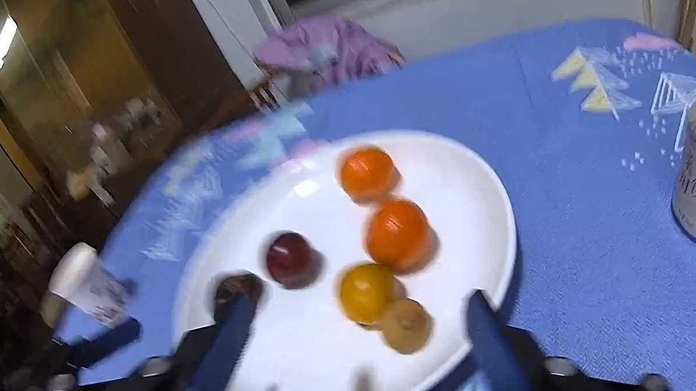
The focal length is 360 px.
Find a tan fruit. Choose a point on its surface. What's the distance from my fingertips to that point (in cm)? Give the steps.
Where the fingertips would meet: pixel (363, 301), depth: about 12.9 cm
Tan fruit: pixel (406, 325), depth: about 17.9 cm
Forward = object depth - fingertip depth = 17.9 - 12.9 = 5.0 cm
Right of the fingertips: about 2.3 cm
Down from the fingertips: about 2.7 cm
Total distance = sqrt(forward^2 + right^2 + down^2) = sqrt(5.0^2 + 2.3^2 + 2.7^2) = 6.1 cm
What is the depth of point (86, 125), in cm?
133.1
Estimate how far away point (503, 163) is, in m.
0.281
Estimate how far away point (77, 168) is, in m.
1.482
